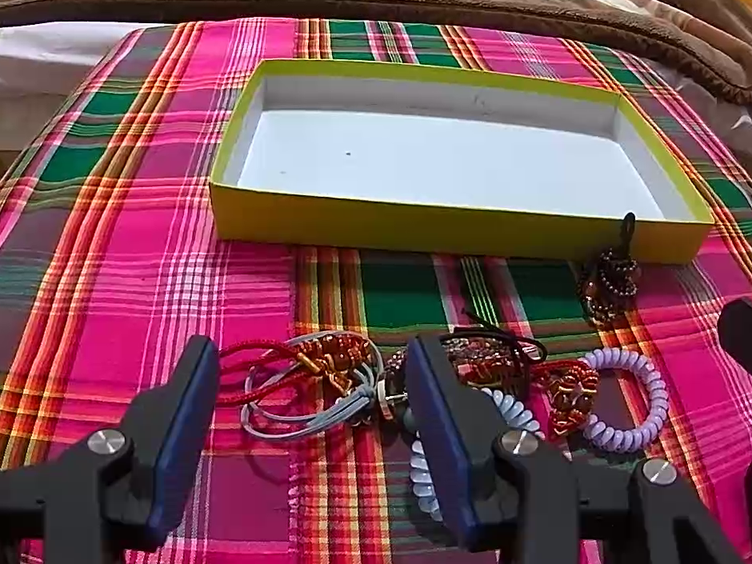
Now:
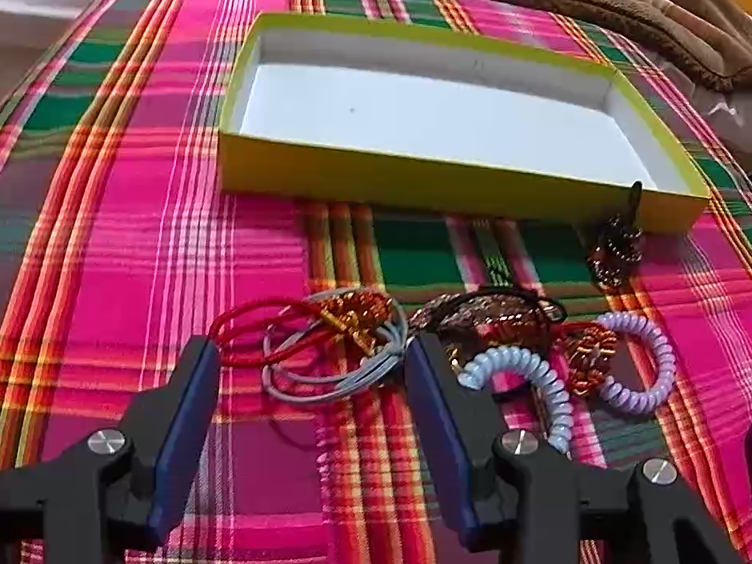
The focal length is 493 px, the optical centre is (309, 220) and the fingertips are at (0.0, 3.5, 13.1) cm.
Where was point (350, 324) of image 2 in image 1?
[325, 367]
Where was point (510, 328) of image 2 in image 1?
[489, 368]
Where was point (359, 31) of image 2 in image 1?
[361, 74]
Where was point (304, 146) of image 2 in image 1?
[294, 195]
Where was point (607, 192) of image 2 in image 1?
[599, 226]
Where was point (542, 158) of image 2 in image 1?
[536, 195]
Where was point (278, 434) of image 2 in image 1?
[253, 468]
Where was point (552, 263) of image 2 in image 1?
[541, 301]
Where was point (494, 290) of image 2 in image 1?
[473, 331]
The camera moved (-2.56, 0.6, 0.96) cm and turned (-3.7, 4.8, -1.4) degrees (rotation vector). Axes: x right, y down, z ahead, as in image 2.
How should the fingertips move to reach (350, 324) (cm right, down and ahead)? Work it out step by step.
In image 1: (325, 367)
Lens distortion: small
Corrected for the turn = (325, 367) rotated by (3.7, -4.8, 1.4) degrees = (281, 333)
Shift in x = 281 − 350 = -69 px
Pixels from centre = 281 − 309 = -28 px
Depth = (focal length × move right − pixels from centre × move ahead) / shift = (493 × (-2.56) − (-28) × 0.96) / (-69) = (-1262.08 − (-26.88)) / (-69) = -1235.2 / (-69) = 17.9 cm
Right of the camera = (x − centre x) × depth / focal length = (350 − 309) × 17.9 / 493 = 1.5 cm
Down from the camera = (y − centre y) × depth / focal length = (324 − 220) × 17.9 / 493 = 3.8 cm
Offset = (right, down, depth) − fingertips = (1.5, 3.8, 17.9) − (0.0, 3.5, 13.1) = (1.5, 0.3, 4.8) cm
Is that point where the fingertips would close? no
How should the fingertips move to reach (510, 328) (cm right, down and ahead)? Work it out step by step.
In image 1: (489, 368)
Lens distortion: large, but it has little effect on this depth
Corrected for the turn = (489, 368) rotated by (3.7, -4.8, 1.4) degrees = (438, 334)
Shift in x = 438 − 510 = -72 px
Pixels from centre = 438 − 309 = 129 px
Depth = (focal length × move right − pixels from centre × move ahead) / shift = (493 × (-2.56) − 129 × 0.96) / (-72) = (-1262.08 − 123.84) / (-72) = -1385.92 / (-72) = 19.2 cm
Right of the camera ≈ 8.5 cm
Down from the camera ≈ 4.5 cm
Offset = (right, down, depth) − fingertips = (8.5, 4.5, 19.2) − (0.0, 3.5, 13.1) = (8.5, 1.0, 6.1) cm
Is that point where the fingertips would close? no
